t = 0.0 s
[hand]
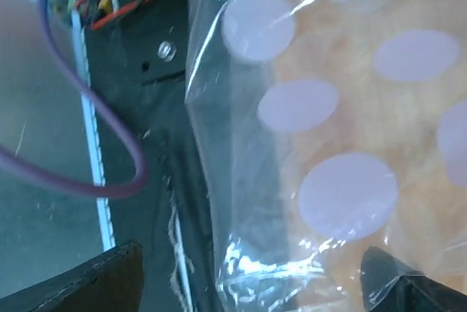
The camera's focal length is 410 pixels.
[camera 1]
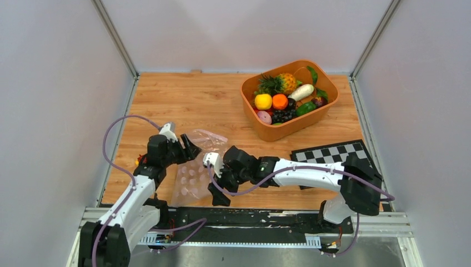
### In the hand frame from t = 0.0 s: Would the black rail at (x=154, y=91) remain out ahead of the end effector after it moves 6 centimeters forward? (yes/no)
yes

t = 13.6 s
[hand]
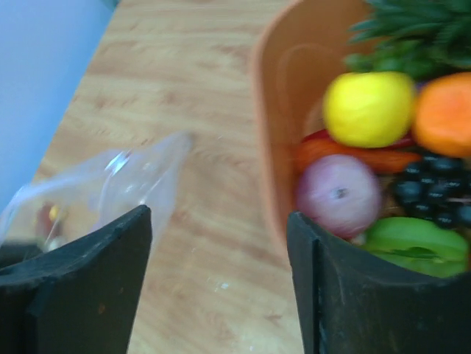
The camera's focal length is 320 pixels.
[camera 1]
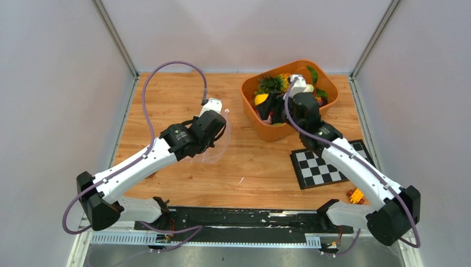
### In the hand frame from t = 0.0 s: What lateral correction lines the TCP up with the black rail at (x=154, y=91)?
Estimate: 7.0 centimeters left.

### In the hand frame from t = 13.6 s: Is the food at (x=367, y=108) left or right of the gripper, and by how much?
12.2 centimeters right to line up with the food at (x=367, y=108).

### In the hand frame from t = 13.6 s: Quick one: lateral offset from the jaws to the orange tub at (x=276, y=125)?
Approximately 4.8 centimeters right.

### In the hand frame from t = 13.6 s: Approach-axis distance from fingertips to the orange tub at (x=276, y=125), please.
14.3 centimeters in the pointing direction.

